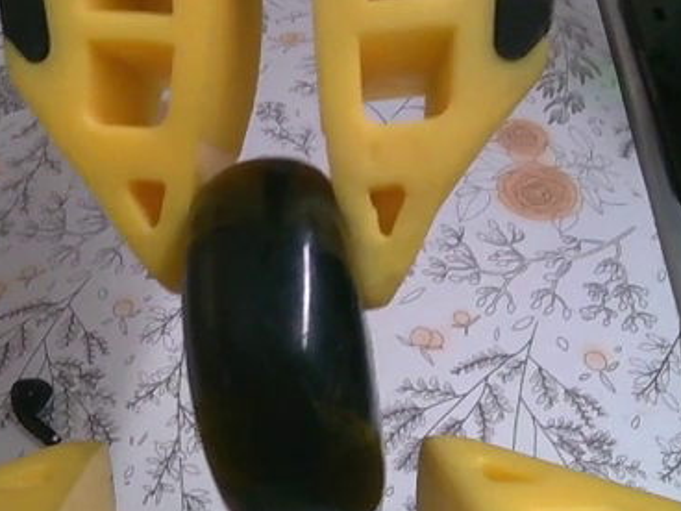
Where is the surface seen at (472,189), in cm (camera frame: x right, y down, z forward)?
(6.5, -3.4, 37.1)

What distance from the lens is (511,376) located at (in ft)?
0.997

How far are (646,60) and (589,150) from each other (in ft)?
0.266

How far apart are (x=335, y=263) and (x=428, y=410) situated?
0.225 meters

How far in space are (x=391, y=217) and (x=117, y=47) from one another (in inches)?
1.51

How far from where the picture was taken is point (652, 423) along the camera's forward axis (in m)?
0.293

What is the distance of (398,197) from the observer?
0.283 ft

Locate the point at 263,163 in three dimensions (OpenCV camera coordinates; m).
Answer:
(-0.009, -0.011, 0.085)

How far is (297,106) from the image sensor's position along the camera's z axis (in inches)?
16.34

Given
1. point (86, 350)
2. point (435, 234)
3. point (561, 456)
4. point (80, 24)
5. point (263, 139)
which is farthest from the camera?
point (263, 139)

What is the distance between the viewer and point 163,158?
0.085 m

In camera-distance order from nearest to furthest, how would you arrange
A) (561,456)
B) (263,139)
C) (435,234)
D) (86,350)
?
(561,456)
(86,350)
(435,234)
(263,139)

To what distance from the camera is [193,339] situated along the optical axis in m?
0.077

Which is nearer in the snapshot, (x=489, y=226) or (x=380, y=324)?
(x=380, y=324)

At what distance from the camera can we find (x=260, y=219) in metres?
0.079

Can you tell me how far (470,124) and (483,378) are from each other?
0.768ft

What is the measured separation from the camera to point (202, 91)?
82mm

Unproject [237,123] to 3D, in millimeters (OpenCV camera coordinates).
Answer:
(-15, -19, 100)

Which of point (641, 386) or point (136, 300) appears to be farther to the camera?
point (136, 300)

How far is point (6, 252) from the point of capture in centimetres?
34.2

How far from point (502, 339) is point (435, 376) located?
34mm

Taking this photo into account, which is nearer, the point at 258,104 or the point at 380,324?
the point at 380,324
